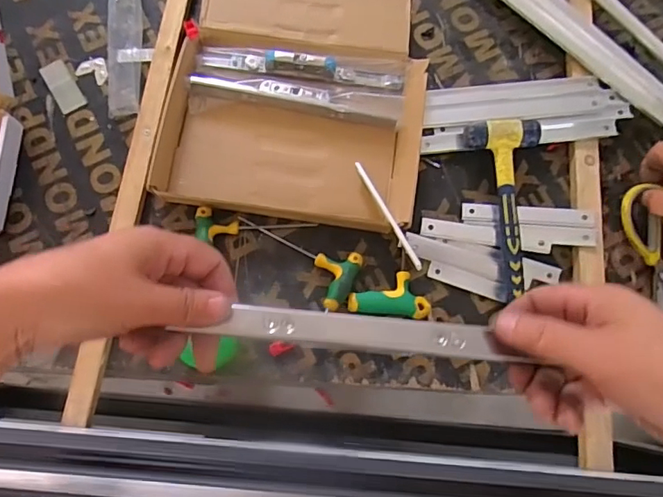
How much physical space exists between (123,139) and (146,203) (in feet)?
0.28

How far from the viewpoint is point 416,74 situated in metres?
0.60

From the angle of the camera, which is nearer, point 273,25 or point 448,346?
point 448,346

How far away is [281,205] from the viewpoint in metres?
0.56

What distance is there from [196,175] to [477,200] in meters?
0.32

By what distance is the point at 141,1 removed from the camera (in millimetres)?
616

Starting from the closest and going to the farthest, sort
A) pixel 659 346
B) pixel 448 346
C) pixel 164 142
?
pixel 659 346 → pixel 448 346 → pixel 164 142

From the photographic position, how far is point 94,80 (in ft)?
1.96

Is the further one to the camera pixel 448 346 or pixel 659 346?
pixel 448 346

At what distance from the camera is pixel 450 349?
314 mm

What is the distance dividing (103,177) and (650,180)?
612 mm

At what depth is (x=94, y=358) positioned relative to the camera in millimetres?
500

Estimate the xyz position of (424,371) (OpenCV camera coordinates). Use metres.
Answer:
(0.096, 0.128, 0.541)

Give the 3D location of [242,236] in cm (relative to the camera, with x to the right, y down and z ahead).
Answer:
(-9.7, -1.3, 55.3)

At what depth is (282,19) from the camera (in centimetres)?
62.2

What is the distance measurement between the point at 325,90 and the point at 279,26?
107 mm

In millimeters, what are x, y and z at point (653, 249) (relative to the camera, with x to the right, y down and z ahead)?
(348, 1, 580)

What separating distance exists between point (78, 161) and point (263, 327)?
0.39 m

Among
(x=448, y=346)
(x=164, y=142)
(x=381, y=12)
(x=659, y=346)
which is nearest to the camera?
(x=659, y=346)

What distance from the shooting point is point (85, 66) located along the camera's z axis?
1.965ft

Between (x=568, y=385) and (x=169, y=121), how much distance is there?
46.8 cm

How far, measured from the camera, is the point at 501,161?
576 millimetres

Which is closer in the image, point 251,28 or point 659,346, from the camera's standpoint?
point 659,346
